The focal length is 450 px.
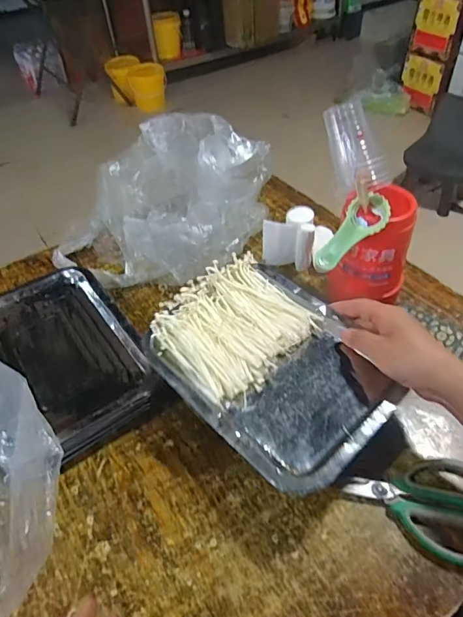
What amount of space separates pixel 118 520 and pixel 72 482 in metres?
0.066

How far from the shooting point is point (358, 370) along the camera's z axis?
483 millimetres

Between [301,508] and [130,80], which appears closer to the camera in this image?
[301,508]

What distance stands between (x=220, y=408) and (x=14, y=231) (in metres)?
1.992

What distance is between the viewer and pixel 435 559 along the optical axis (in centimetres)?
39.5

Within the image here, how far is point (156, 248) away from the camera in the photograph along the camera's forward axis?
0.661 m

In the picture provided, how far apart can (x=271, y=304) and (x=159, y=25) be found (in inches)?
95.39

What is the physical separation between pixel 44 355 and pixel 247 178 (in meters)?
0.369

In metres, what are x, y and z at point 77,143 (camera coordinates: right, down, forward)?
(-0.818, -0.877, 2.381)

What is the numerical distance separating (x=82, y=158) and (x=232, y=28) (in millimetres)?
1109

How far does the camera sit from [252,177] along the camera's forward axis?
2.140 feet

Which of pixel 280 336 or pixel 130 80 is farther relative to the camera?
pixel 130 80

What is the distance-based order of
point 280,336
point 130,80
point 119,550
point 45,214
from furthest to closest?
point 130,80 > point 45,214 > point 280,336 > point 119,550

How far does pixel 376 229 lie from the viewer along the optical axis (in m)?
0.492

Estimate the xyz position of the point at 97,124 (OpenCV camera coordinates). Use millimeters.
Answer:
(-729, -999, 2434)

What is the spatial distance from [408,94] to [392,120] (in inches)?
5.41

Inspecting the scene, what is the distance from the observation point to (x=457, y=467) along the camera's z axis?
443 mm

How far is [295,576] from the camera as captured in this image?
39.3 centimetres

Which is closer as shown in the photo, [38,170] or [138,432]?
[138,432]

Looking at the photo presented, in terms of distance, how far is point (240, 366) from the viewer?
46.5 cm

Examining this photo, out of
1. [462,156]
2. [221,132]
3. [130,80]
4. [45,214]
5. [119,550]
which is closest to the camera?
[119,550]

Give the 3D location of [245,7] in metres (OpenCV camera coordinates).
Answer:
(0.075, -1.620, 2.407)

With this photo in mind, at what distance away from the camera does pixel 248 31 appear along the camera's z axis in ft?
8.166
